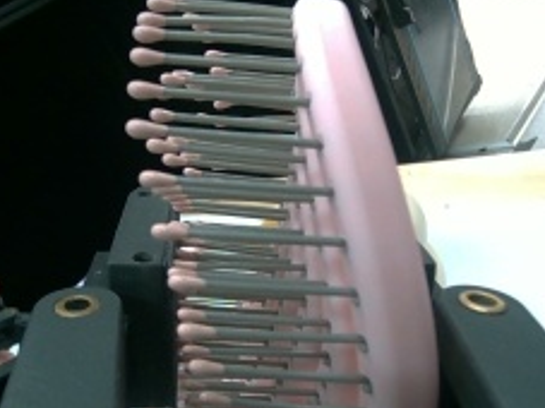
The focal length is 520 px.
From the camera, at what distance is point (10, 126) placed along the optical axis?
1160 millimetres

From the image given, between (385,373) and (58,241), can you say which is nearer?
(385,373)

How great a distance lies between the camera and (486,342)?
6.8cm

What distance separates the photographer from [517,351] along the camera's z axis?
67 millimetres

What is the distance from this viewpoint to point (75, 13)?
4.171 ft

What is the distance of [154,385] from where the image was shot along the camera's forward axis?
0.277 feet

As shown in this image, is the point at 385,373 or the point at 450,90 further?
the point at 450,90

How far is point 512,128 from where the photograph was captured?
6.209ft

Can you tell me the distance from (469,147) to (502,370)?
1.965 m

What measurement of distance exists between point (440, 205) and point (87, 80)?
1107 millimetres

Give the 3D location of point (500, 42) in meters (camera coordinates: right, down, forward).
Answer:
(1.045, -0.747, 2.602)

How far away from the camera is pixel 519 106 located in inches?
78.63

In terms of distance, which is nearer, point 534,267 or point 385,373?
point 385,373

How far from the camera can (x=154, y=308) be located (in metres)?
0.081

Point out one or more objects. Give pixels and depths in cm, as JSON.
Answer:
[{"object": "hairbrush", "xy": [356, 188], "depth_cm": 7.1}]

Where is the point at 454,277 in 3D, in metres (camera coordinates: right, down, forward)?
(0.116, 0.048, 0.349)

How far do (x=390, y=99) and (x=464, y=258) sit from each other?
134.4 centimetres

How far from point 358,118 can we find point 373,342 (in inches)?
1.20
